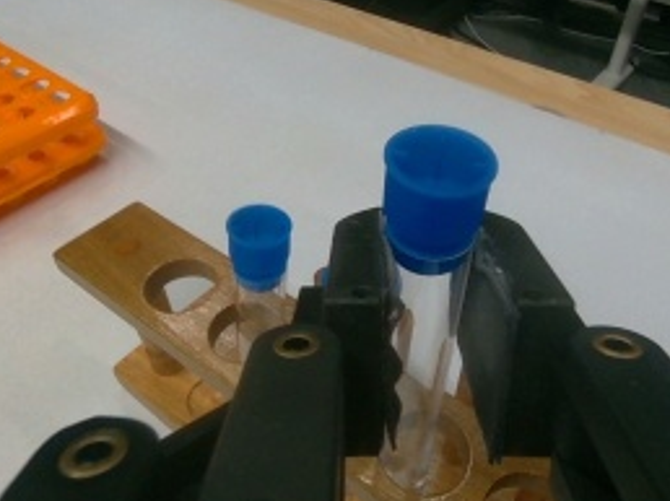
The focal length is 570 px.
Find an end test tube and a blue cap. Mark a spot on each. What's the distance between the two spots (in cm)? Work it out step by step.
End test tube: pixel (440, 159), depth ≈ 6.8 cm
Blue cap: pixel (260, 224), depth ≈ 14.4 cm
Offset in the image plane ≈ 3.6 cm
Depth offset = 14.4 - 6.8 = 7.6 cm
Total distance = √(offset in the image plane² + depth offset²) = √(3.6² + 7.6²) = 8.4 cm
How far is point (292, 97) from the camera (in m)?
0.42
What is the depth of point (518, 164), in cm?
36.5
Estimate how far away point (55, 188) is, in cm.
34.3
